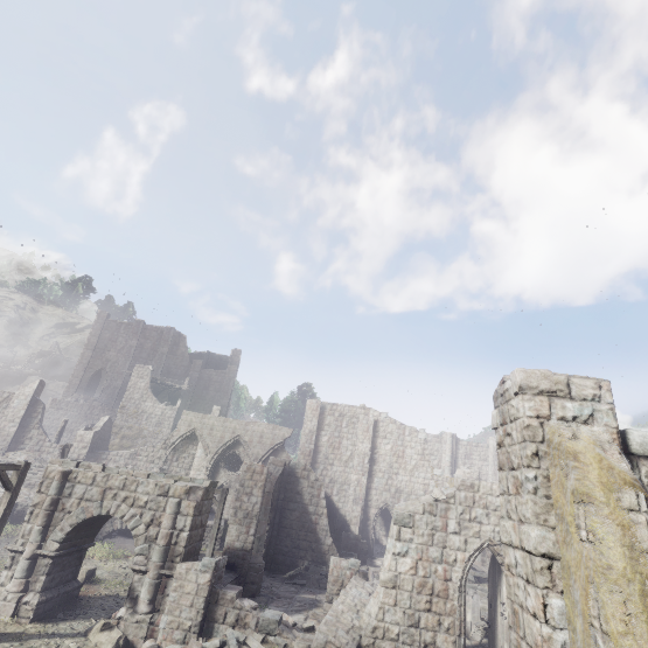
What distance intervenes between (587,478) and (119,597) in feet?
64.5

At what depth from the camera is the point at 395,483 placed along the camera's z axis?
104 ft

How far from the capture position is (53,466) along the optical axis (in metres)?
14.9

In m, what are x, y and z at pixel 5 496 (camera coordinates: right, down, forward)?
(-10.16, 5.60, 12.46)

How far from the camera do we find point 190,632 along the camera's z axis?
1235 centimetres

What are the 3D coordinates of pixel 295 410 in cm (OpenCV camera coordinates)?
(-520, 1701, 7218)

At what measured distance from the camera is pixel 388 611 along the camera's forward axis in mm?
12147

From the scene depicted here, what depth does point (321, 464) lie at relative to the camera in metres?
33.1

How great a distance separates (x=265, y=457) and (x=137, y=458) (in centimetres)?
1087

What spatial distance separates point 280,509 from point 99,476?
11.3 m

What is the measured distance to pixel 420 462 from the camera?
1267 inches

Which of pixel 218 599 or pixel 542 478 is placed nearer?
pixel 542 478

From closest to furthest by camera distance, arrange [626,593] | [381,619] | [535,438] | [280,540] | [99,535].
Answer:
[626,593] → [535,438] → [381,619] → [280,540] → [99,535]

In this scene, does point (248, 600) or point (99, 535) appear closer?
point (248, 600)

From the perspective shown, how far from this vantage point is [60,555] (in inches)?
548

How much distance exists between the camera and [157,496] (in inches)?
566

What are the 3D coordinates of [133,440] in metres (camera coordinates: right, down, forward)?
(-20.86, 13.10, 42.25)

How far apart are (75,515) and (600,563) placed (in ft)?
54.1

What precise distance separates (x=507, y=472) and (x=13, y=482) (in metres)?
14.9

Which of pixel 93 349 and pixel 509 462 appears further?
pixel 93 349

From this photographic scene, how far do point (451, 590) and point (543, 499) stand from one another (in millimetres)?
9801

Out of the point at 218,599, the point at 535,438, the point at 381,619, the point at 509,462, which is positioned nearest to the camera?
the point at 535,438

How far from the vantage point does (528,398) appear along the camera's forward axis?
5550mm
